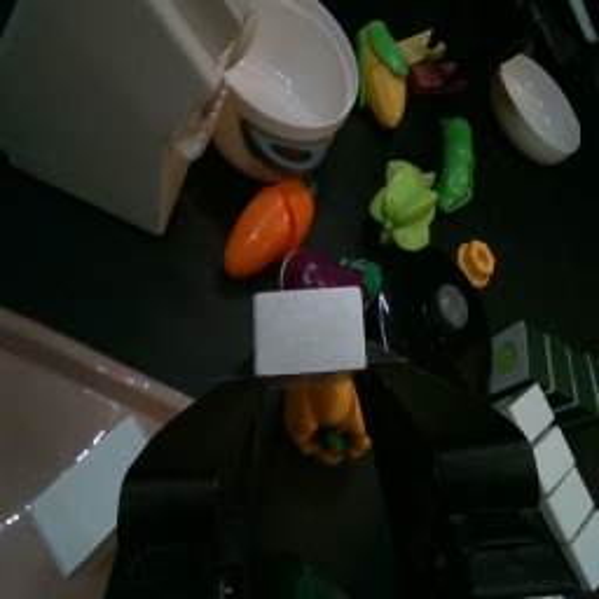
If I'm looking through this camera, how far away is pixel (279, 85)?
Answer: about 11.3 inches
